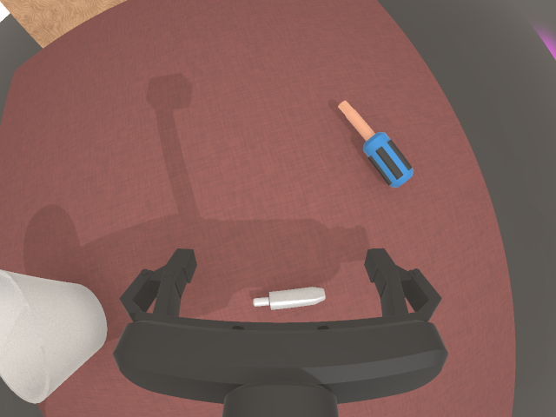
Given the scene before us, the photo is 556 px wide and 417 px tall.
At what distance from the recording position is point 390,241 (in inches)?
6.92

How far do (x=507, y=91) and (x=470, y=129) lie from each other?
0.813 metres

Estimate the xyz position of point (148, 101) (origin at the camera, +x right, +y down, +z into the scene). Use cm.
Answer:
(-11.3, -9.4, 19.0)

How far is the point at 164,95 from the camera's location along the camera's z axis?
0.191 meters

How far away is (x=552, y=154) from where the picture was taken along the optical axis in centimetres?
125.6

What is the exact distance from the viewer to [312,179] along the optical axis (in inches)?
7.16

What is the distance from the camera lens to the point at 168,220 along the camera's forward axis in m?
0.173

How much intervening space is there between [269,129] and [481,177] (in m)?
0.202

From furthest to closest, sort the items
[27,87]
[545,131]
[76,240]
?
1. [545,131]
2. [27,87]
3. [76,240]

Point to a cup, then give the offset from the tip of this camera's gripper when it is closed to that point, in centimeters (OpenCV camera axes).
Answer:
[58, 329], offset (-12.7, 3.8, -5.9)

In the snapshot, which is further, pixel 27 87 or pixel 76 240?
pixel 27 87

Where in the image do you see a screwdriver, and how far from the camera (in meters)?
(380, 149), 0.165 meters

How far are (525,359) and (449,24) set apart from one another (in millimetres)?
2667

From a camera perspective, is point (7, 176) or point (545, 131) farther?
point (545, 131)

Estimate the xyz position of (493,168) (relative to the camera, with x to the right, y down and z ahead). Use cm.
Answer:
(134.5, -25.2, 118.5)

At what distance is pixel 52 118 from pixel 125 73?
9.9 cm

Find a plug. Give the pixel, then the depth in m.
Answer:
[292, 298], 0.156 m

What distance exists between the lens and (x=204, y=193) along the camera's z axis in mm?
178

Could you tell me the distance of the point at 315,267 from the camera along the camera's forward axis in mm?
171

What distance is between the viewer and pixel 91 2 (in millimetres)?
256
